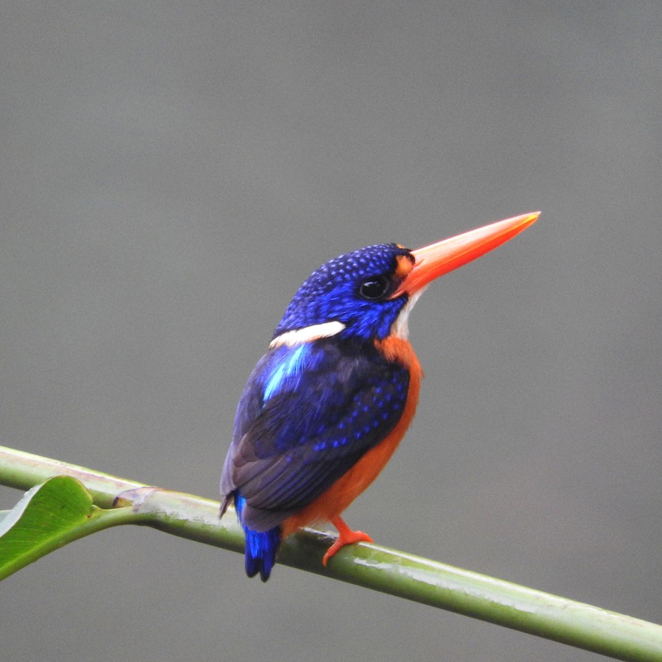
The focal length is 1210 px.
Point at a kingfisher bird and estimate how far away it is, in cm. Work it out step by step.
Location: (335, 392)
Edge pixels: (248, 574), (513, 217)
Apparent size = sqrt((513 - 248)**2 + (574 - 217)**2) = 445 px
Actual size ~ 10.7 cm
Distance from the camera = focal length * actual size / apparent size = 1210 * 10.7 / 445 = 29.1 cm
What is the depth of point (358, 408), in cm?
28.7
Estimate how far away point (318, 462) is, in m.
0.280
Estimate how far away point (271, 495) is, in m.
0.267
